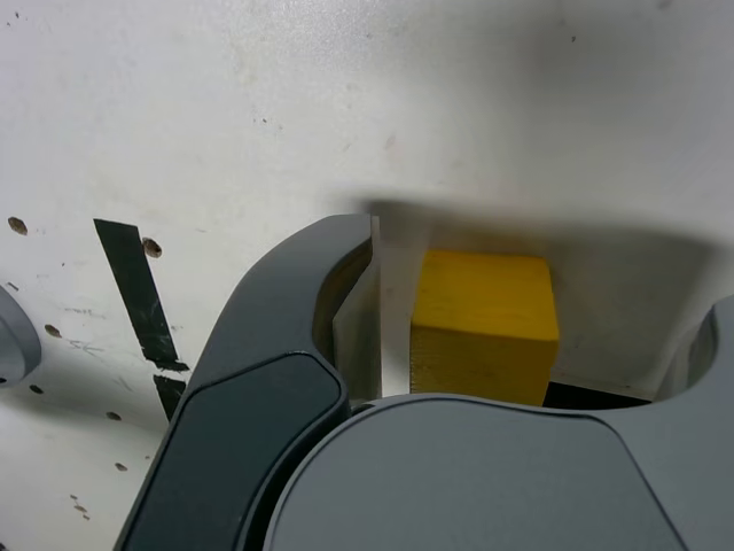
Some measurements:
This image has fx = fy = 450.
please estimate depth for the spot at (52, 474)
approx. 35.5 centimetres

What's the camera's distance to the spot at (297, 309)?
approx. 8.5 centimetres

What distance is the spot at (504, 107) from the camera at?
approx. 12.2 centimetres

